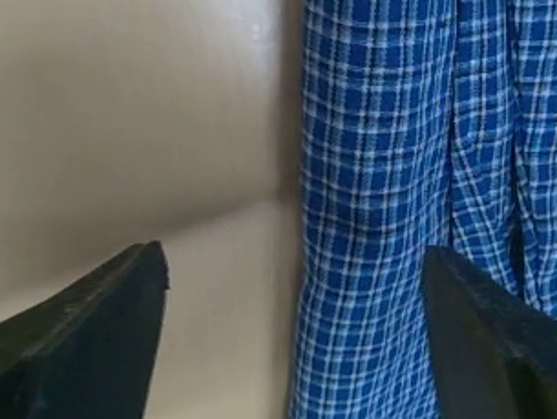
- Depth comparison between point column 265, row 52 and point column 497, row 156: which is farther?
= point column 497, row 156
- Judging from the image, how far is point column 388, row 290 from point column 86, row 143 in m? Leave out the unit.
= 0.08
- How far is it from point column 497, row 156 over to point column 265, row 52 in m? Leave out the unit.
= 0.06
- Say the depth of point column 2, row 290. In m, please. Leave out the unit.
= 0.15
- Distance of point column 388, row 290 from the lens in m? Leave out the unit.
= 0.17
